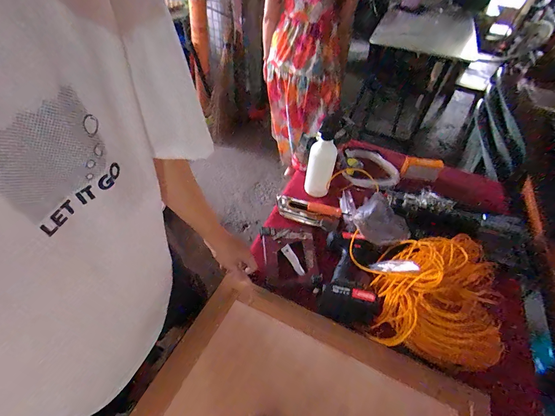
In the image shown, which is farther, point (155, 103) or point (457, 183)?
point (457, 183)

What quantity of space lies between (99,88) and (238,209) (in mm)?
1662

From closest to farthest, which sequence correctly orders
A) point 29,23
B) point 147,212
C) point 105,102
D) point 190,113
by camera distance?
point 29,23 → point 105,102 → point 190,113 → point 147,212

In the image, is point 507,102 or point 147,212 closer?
point 147,212

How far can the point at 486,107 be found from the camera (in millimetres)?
1011

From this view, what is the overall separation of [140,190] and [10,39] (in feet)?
0.52

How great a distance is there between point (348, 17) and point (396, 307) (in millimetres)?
1078

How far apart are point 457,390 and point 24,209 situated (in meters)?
0.64

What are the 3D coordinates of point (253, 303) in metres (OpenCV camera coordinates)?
(-0.049, 0.194, 0.589)

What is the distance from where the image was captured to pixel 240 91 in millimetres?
1967

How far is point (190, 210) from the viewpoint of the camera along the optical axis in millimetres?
552

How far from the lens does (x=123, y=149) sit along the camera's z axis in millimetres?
257

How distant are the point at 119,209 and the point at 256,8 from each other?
1847 millimetres

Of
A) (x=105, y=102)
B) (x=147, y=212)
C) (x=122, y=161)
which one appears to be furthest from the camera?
(x=147, y=212)

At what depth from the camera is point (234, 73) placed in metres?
2.03

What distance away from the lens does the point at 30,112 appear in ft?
0.58

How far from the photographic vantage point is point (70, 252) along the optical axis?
9.66 inches

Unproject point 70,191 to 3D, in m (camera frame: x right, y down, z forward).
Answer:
(-0.161, -0.013, 0.225)

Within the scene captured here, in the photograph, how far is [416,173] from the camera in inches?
36.41

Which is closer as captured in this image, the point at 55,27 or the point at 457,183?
the point at 55,27

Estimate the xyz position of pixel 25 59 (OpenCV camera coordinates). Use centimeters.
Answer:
(-14.6, -8.6, 16.9)

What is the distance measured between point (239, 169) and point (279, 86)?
0.62 meters

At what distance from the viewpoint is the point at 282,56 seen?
1.42m
